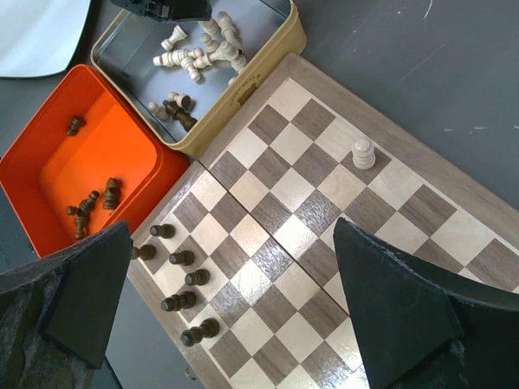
- Robot self-check: advance 10 centimeters in gripper direction; still short of the orange tray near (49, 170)? Write 1 for yes and 0 for no.
- 1
- is the orange tray more right than the gripper fingers
Write 1 for yes and 0 for no.
- 0
- How far forward of the tool tip is the board near (256, 213), along the tool axis?
- 10.2 centimeters
- How much lateral travel brings the tool tip in line with the board near (256, 213)?
- right 1.7 centimeters
